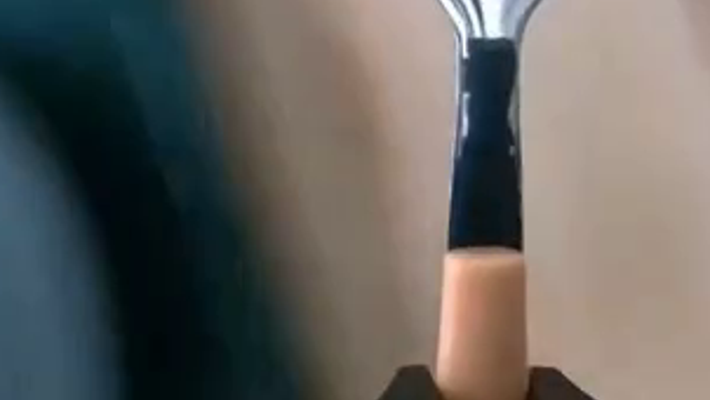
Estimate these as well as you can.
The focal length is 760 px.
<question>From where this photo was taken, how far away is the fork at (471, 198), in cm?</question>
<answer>10.7 centimeters.</answer>
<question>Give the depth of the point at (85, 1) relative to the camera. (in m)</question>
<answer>0.239 meters.</answer>
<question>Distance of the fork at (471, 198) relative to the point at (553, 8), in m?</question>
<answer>0.113 meters.</answer>
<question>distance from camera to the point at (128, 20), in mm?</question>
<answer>235 millimeters.</answer>
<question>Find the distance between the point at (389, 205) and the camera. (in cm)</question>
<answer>21.6 centimeters.</answer>
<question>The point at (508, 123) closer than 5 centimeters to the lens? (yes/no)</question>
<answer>No.</answer>
